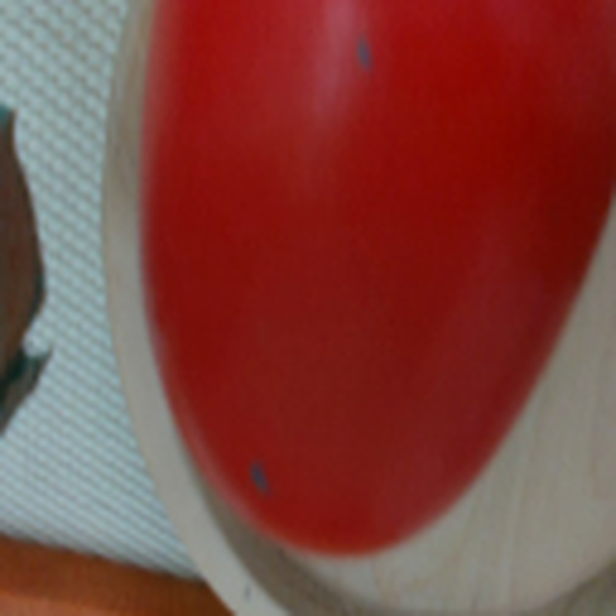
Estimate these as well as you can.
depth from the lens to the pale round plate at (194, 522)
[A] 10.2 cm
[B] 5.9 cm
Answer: A
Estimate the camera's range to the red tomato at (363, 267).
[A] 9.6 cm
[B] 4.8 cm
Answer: B
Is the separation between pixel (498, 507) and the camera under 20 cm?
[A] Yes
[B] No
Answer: A
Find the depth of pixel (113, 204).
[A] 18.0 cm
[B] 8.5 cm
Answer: B
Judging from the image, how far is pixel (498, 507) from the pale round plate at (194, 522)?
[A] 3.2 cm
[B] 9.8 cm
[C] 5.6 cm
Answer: C
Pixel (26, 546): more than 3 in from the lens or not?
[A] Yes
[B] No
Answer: A
